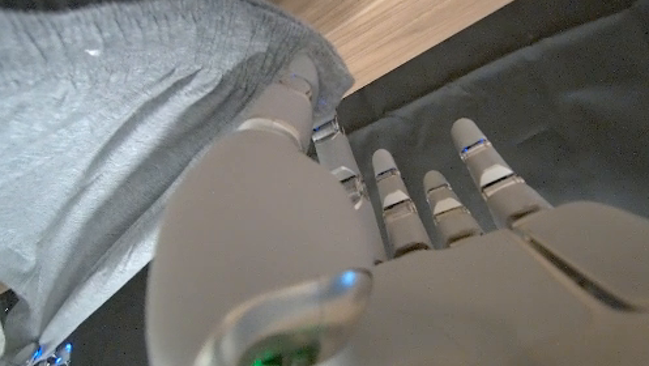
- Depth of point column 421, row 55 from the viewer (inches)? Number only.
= 14.8
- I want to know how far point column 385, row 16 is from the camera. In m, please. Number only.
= 0.255
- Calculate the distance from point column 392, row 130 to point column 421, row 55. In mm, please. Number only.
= 95
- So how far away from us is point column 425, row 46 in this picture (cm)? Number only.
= 36.0
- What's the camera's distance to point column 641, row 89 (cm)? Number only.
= 30.8
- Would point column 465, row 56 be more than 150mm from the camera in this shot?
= yep
